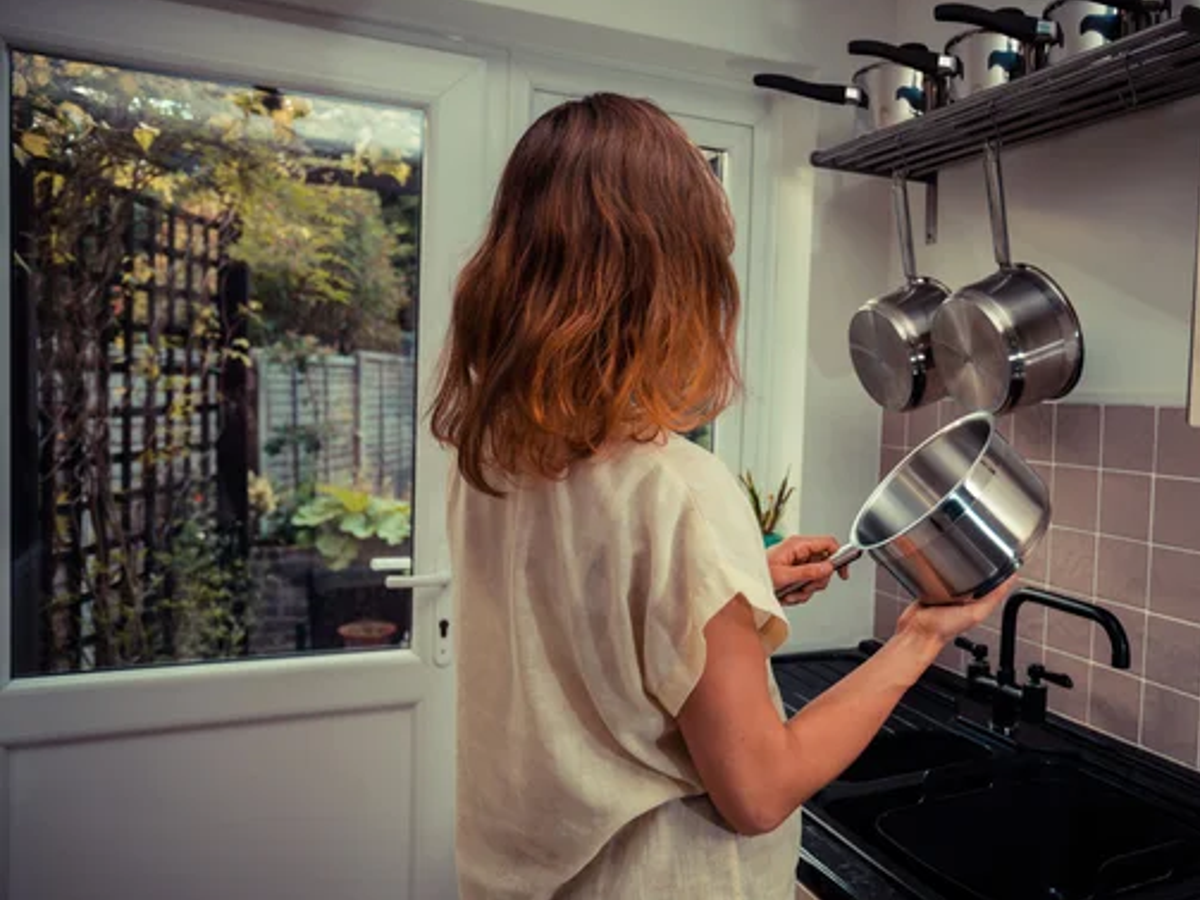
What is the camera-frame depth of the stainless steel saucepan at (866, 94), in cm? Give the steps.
Edge pixels: (762, 88), (923, 74)
Real span across the view ≈ 26.4 cm
Span in pixels = sqrt((923 - 762)^2 + (88 - 74)^2) = 162 px
Focal length ≈ 960 px
Depth = focal length * real span / span in pixels = 960 * 26.4 / 162 = 156.4 cm
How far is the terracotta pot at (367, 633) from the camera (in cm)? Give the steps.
Edge pixels: (336, 632), (398, 632)
Real span across the view ≈ 11.0 cm
Span in pixels = 398 - 336 = 62 px
Depth = focal length * real span / span in pixels = 960 * 11.0 / 62 = 170.3 cm
